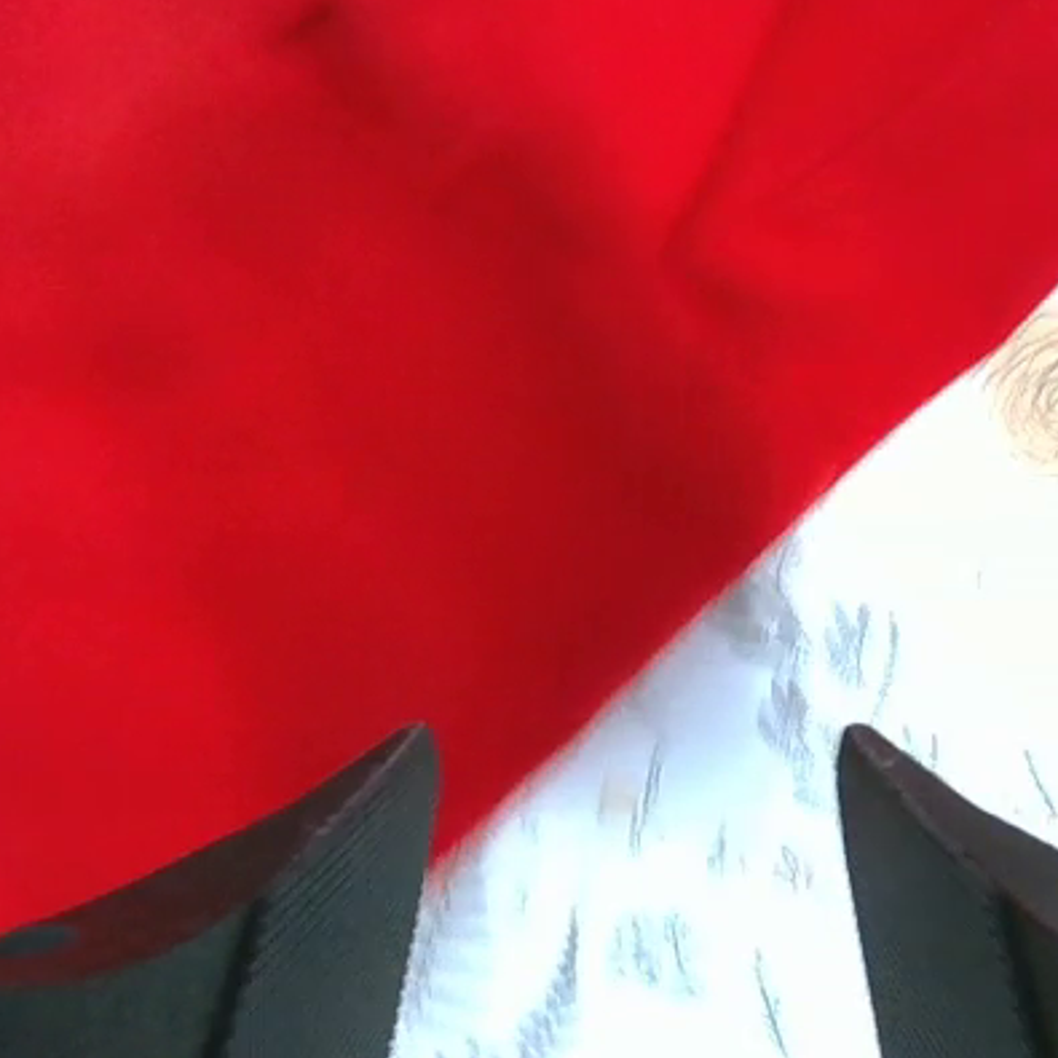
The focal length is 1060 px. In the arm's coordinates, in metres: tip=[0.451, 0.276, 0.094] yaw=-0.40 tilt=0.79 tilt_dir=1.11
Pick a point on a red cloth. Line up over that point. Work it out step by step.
Red cloth: pixel (312, 352)
Spot straight below the gripper: (618, 679)
Gap right in the picture ≈ -0.059 m
Gap up in the picture ≈ 0.065 m
Picture right, in the arm's axes = (cos(yaw), sin(yaw)) = (cos(-0.40), sin(-0.40)) = (0.921, -0.389)
Picture up, in the arm's axes = (-sin(yaw), cos(yaw)) = (0.389, 0.921)
Move = gap right × picture right + gap up × picture up = -0.059 × (0.921, -0.389) + 0.065 × (0.389, 0.921) = (-0.029, 0.083) m
New position = tip + move = (0.451, 0.276) + (-0.029, 0.083) = (0.422, 0.359) m
Length of the move = √((-0.029)² + 0.083²) = 0.088 m
Already lined up (within 0.02 m)? 0.088 ≥ 0.02, so no
